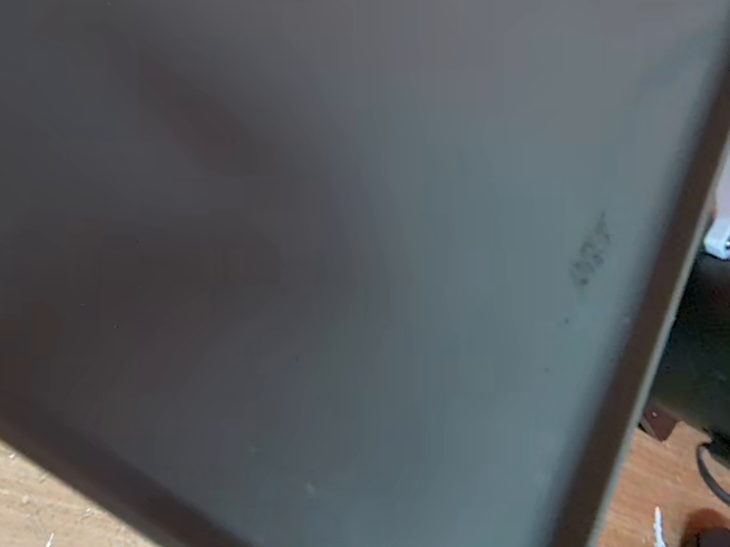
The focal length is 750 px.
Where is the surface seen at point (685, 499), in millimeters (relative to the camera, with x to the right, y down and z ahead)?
(197, 127, 492)

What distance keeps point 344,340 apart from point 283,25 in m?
0.06

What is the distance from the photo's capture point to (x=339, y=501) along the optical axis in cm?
13.6

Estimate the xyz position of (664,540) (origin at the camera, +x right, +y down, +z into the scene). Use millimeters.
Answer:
(178, 146, 479)

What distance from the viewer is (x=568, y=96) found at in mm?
174

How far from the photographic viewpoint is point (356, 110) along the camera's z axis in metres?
0.14

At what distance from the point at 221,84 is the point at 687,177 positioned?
121 mm

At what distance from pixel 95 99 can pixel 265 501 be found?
0.07 meters

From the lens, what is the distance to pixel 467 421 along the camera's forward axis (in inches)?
5.97

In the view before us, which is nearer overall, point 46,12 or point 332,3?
point 46,12

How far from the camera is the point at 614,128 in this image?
0.18 metres

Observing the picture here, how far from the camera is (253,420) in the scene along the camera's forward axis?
0.13 metres

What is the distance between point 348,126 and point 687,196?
93mm

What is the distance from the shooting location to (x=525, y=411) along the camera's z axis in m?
0.16

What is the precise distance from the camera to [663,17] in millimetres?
192

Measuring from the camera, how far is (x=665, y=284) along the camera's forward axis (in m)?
0.18

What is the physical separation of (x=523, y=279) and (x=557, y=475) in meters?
0.04

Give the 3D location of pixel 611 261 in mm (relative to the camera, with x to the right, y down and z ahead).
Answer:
(56, -4, 176)

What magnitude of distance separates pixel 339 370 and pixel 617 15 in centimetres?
11.1
